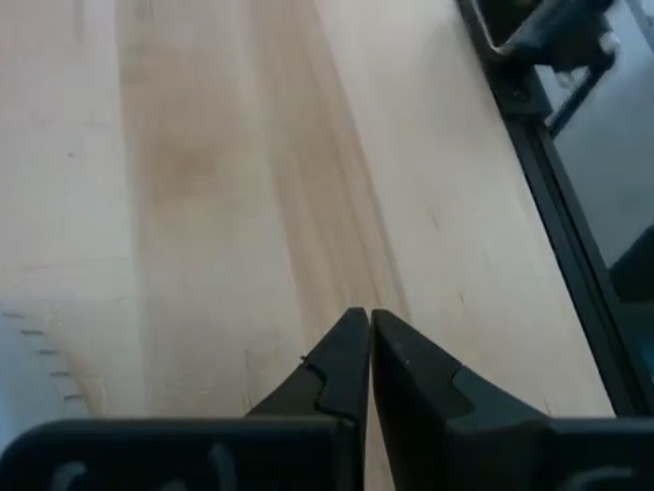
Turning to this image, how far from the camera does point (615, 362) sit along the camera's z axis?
149mm

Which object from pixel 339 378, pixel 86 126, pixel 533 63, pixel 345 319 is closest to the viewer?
pixel 339 378

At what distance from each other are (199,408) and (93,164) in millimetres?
76

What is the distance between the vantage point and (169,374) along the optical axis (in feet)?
0.377

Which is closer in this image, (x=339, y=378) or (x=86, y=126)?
(x=339, y=378)

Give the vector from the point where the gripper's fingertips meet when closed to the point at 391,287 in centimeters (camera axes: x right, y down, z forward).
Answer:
(1.0, -0.7, 3.0)

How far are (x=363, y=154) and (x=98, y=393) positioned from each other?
0.351 feet

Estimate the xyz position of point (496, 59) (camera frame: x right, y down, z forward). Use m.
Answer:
(0.067, -0.073, 0.173)

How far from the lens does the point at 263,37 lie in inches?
6.32

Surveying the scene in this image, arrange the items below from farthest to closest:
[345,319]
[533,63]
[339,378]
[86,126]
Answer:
[533,63] → [86,126] → [345,319] → [339,378]

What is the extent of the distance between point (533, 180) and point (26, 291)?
16.9 cm

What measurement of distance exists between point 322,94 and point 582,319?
121 mm

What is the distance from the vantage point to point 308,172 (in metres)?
0.146

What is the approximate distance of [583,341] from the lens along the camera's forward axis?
0.150 metres

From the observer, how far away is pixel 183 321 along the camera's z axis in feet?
0.394

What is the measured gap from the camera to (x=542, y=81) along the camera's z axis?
0.177 m

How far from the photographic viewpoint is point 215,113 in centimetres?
14.5

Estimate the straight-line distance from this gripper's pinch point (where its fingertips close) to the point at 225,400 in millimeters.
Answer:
43

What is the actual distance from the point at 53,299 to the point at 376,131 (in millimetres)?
113

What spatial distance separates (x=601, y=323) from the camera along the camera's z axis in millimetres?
153

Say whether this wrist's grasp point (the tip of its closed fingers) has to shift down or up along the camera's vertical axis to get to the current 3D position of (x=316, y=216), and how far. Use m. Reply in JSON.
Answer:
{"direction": "up", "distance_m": 0.029}

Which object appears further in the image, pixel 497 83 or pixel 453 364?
pixel 497 83

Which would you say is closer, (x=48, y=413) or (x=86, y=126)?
(x=48, y=413)

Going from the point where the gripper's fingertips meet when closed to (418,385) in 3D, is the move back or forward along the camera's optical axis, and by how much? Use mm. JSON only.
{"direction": "back", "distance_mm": 43}

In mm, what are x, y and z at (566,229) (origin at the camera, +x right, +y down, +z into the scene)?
(89, -6, 163)

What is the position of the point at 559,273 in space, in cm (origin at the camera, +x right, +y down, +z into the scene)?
(8.3, 1.0, 15.7)
